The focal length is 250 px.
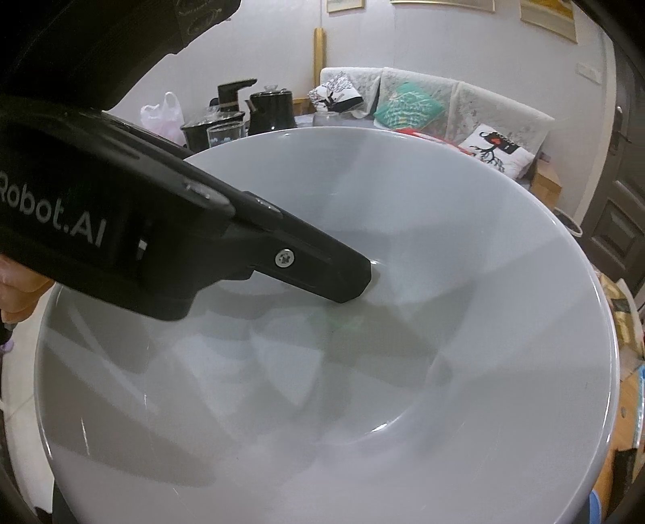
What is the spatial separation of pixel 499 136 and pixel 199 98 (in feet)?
6.267

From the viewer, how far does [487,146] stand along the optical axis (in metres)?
0.965

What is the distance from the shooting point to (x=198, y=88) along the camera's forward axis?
118.0 centimetres

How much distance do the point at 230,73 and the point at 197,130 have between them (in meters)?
1.512

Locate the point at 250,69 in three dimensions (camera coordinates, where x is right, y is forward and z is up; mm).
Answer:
(-538, 1353, 1557)

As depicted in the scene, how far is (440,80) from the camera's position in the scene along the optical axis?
1.085 m

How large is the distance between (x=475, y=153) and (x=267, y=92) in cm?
107.1

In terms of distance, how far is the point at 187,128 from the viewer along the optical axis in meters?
0.389

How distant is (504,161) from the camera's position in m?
0.905

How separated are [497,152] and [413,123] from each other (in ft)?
1.822

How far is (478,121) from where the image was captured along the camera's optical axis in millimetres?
1052

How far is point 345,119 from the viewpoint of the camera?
1584 millimetres

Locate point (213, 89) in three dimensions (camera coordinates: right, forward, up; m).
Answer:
(-0.763, 1.266, 1.304)

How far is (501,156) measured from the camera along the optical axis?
3.003 feet

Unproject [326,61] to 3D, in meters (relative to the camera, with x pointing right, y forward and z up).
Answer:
(0.043, 1.628, 1.925)

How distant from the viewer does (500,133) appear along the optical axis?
0.976 meters
